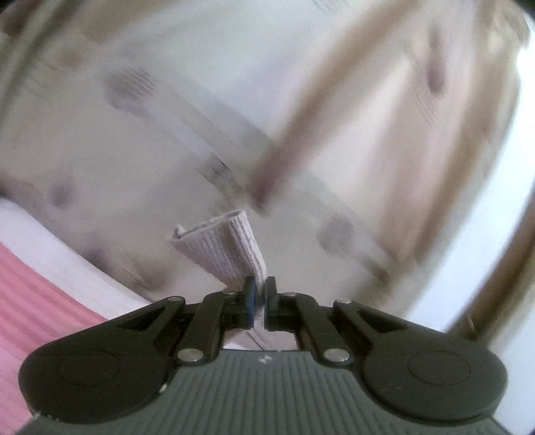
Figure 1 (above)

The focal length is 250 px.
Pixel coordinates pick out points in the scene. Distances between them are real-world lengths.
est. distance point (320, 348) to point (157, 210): 401 mm.
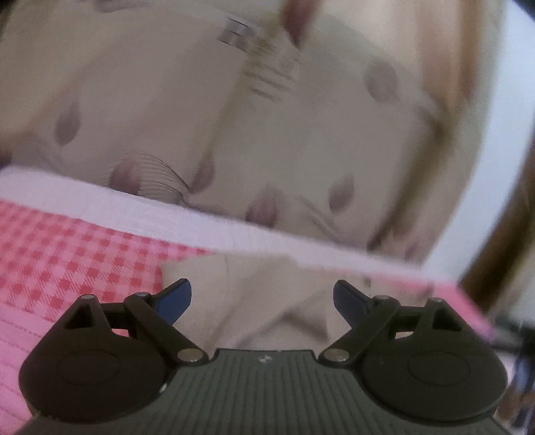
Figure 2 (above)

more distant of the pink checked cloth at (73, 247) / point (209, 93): Point (209, 93).
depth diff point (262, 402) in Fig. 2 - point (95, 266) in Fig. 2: -183 mm.
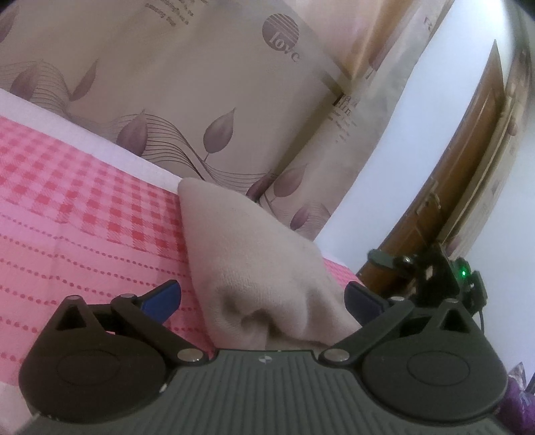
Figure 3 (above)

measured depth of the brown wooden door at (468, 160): 964 mm.
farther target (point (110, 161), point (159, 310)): Point (110, 161).
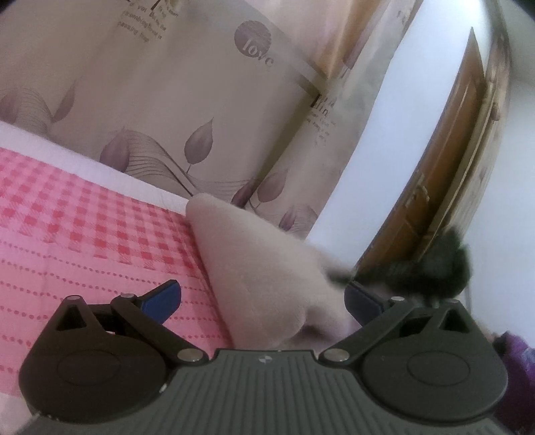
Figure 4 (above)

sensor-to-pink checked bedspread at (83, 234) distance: 189 mm.
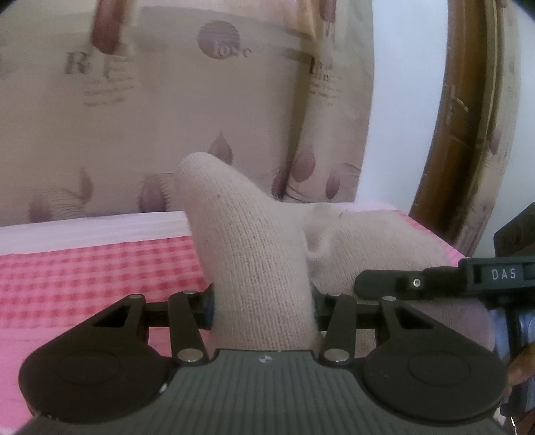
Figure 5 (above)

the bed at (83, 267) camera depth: 284 mm.
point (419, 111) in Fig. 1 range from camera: 406 mm.
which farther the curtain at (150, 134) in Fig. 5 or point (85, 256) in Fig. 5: The curtain at (150, 134) in Fig. 5.
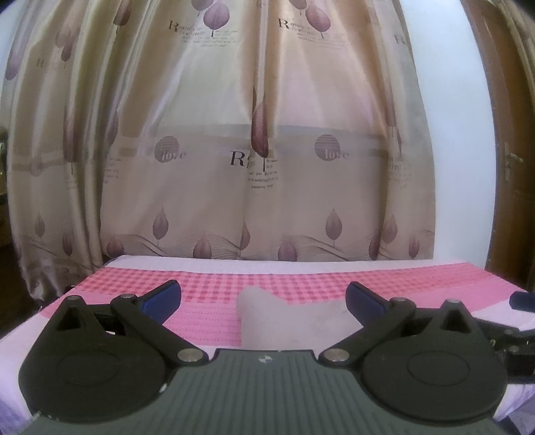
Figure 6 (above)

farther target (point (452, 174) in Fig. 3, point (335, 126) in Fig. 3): Point (452, 174) in Fig. 3.
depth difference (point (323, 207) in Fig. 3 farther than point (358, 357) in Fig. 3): 582 mm.
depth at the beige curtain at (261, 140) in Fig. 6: 608 mm.
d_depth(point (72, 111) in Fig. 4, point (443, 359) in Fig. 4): 231 mm.
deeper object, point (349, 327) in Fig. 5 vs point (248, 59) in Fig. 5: Point (248, 59) in Fig. 5.
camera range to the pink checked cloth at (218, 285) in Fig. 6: 548 mm.
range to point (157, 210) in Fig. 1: 405 mm.
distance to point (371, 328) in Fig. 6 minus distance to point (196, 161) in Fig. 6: -598 mm.
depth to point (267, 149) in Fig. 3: 495 mm.
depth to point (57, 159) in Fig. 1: 319 mm.
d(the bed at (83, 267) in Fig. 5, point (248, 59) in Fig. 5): 442 mm.
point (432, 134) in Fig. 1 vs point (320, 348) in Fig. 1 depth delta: 364 mm.
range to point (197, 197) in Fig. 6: 692 mm.
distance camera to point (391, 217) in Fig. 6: 679 mm.
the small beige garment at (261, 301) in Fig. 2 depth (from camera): 272 mm.
